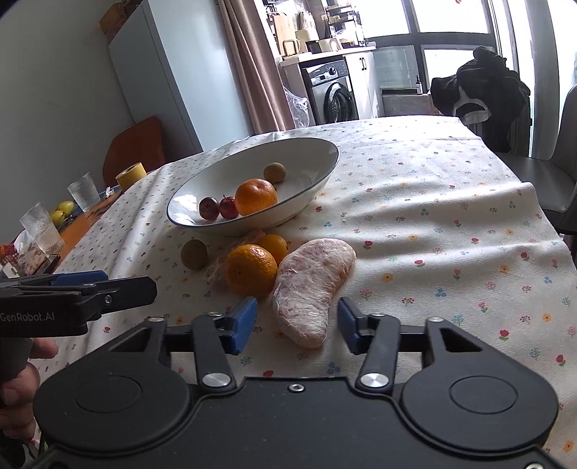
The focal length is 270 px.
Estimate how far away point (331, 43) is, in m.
1.664
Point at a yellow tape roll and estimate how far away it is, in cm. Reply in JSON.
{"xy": [135, 173], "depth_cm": 57.8}
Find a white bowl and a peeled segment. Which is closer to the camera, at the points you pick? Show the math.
White bowl: pixel (309, 160), depth ~ 32.7 cm
Peeled segment: pixel (309, 277), depth ~ 18.1 cm
Comparison: 18.1 < 32.7
Closer: peeled segment
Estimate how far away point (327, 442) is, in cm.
3.9
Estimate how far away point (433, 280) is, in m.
0.165
